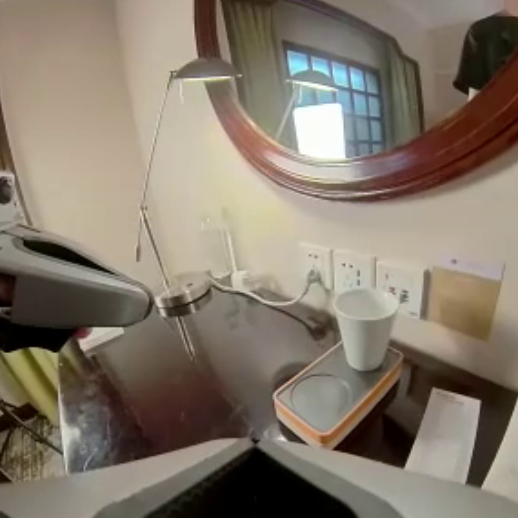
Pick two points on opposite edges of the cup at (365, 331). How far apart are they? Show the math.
Actual size: about 11.5 cm
Opposite edges: (365, 288), (365, 371)
Size in the image = 371 - 288 = 83 px
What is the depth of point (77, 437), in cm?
37.2
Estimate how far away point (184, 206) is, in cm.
102.6
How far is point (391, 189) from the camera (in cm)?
35.1
